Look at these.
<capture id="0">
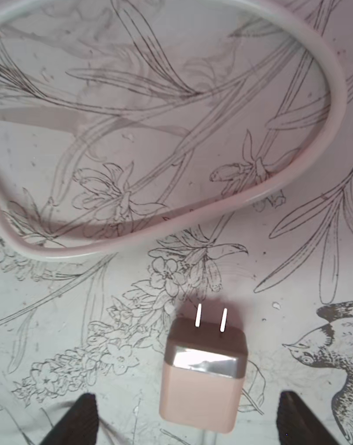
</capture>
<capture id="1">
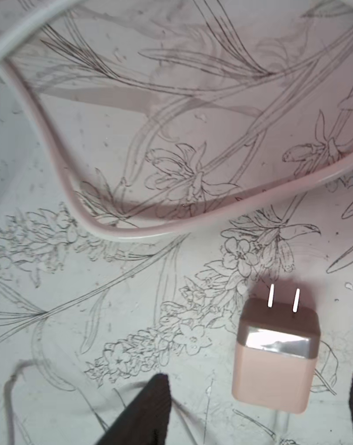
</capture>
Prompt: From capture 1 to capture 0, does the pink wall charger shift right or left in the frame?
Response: left

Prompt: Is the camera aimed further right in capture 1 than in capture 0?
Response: no

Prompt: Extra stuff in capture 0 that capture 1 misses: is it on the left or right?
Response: right

